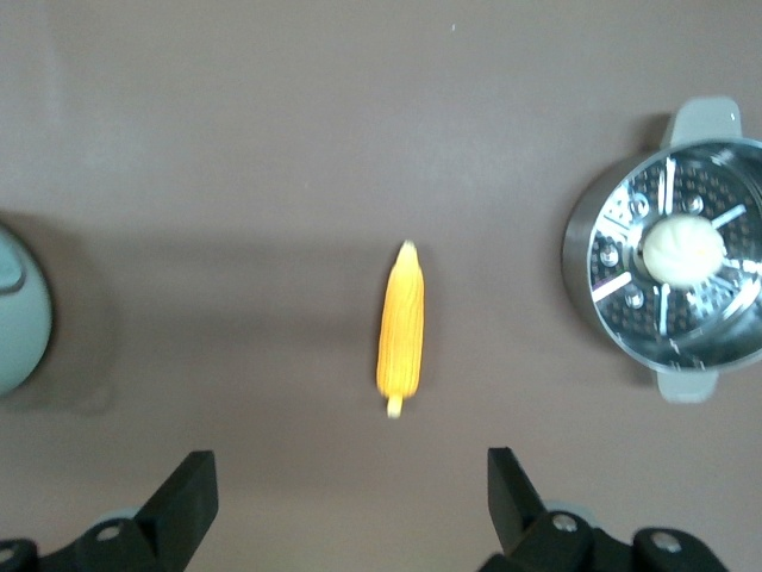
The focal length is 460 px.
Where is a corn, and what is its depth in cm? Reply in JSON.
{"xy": [400, 340], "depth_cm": 52.7}
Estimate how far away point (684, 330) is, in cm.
54.9
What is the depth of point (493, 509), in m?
0.139
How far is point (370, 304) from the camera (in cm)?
56.3
